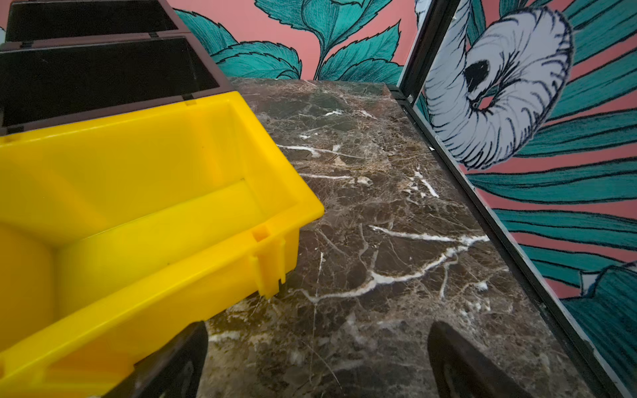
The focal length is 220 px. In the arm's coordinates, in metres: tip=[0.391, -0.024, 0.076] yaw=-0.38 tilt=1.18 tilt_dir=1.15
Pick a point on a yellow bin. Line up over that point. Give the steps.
Yellow bin: pixel (158, 205)
Where the gripper would land: (304, 359)
Offset right in the image ~ -0.122 m
Offset up in the image ~ 0.095 m
Image right, in the arm's axes = (cos(yaw), sin(yaw)) = (cos(-0.38), sin(-0.38)) = (0.929, -0.371)
Image up, in the arm's axes = (-sin(yaw), cos(yaw)) = (0.371, 0.929)
Move = offset right * image right + offset up * image up = -0.122 * (0.929, -0.371) + 0.095 * (0.371, 0.929) = (-0.078, 0.134) m
Goal = tip + move = (0.391, -0.024) + (-0.078, 0.134) = (0.313, 0.110) m
Length of the move = sqrt((-0.078)**2 + 0.134**2) = 0.155 m
Lined up before the move (within 0.02 m)? 0.155 >= 0.02, so no
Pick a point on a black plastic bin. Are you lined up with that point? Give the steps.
Black plastic bin: pixel (63, 85)
Where the gripper would land: (304, 359)
Offset right in the image ~ -0.219 m
Offset up in the image ~ 0.179 m
Image right, in the arm's axes = (cos(yaw), sin(yaw)) = (cos(-0.38), sin(-0.38)) = (0.929, -0.371)
Image up, in the arm's axes = (-sin(yaw), cos(yaw)) = (0.371, 0.929)
Move = offset right * image right + offset up * image up = -0.219 * (0.929, -0.371) + 0.179 * (0.371, 0.929) = (-0.137, 0.248) m
Goal = tip + move = (0.391, -0.024) + (-0.137, 0.248) = (0.254, 0.224) m
Length of the move = sqrt((-0.137)**2 + 0.248**2) = 0.283 m
Lined up (within 0.02 m)? 0.283 >= 0.02, so no
